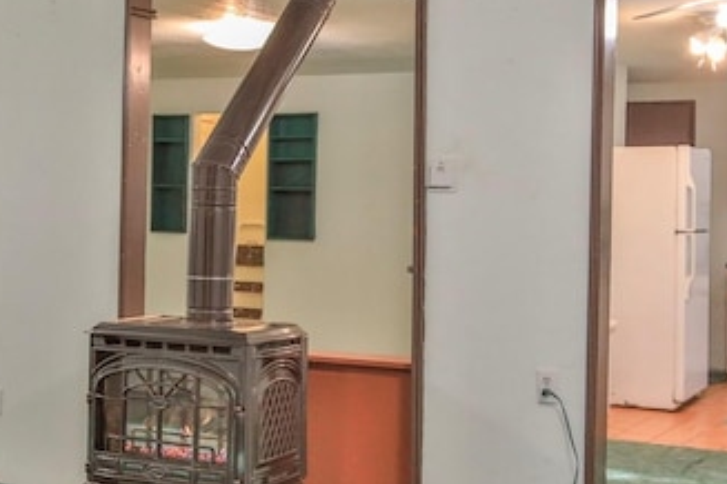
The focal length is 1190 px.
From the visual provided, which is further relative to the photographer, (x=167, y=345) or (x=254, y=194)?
(x=254, y=194)

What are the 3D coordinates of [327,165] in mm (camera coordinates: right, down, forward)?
(-268, -573, 9047)

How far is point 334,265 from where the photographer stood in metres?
9.13

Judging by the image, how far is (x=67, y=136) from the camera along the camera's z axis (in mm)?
4679

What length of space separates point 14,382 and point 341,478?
1401 mm

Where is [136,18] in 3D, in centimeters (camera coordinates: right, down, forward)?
(-86, -84, 456)

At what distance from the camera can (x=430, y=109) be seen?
158 inches

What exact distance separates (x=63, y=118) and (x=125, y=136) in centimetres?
32

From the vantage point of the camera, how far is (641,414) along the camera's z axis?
7124 millimetres

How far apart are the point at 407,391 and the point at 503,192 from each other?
2.83 feet

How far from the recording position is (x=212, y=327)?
378 centimetres

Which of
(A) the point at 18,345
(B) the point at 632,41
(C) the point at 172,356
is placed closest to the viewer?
(C) the point at 172,356

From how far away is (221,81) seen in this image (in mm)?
9368

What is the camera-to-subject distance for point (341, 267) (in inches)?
358

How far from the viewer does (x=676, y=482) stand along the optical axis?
5.12 metres

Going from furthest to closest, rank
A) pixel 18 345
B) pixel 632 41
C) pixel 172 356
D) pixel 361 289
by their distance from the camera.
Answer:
1. pixel 361 289
2. pixel 632 41
3. pixel 18 345
4. pixel 172 356

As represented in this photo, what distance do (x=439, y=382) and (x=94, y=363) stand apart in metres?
1.15

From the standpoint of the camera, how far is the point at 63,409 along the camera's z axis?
15.3ft

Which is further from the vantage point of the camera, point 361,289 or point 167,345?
point 361,289

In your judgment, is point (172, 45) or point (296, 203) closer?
point (172, 45)

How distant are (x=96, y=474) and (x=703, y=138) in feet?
20.7

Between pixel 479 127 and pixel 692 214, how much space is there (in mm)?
3915

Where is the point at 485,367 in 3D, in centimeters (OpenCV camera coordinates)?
(40, 41, 390)
